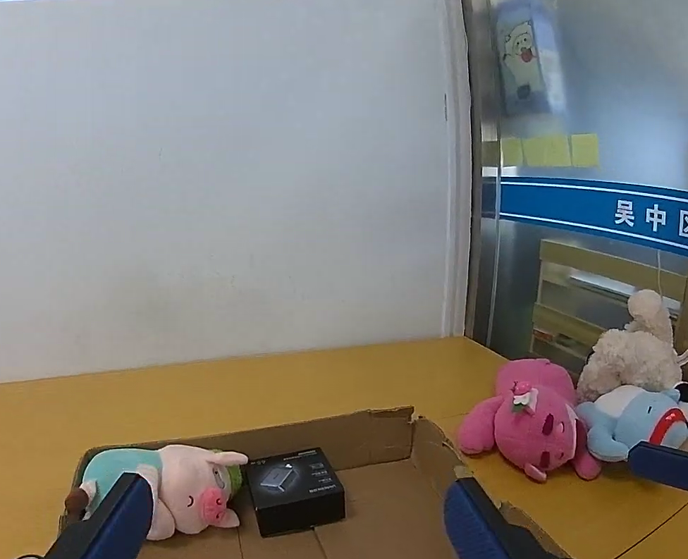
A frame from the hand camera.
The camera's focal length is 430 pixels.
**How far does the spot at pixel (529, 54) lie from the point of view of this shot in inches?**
35.8 in

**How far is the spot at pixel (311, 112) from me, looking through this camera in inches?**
36.4 in

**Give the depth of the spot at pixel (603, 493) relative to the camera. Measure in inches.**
18.6 in

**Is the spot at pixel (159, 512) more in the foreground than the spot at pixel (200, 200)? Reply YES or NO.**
YES

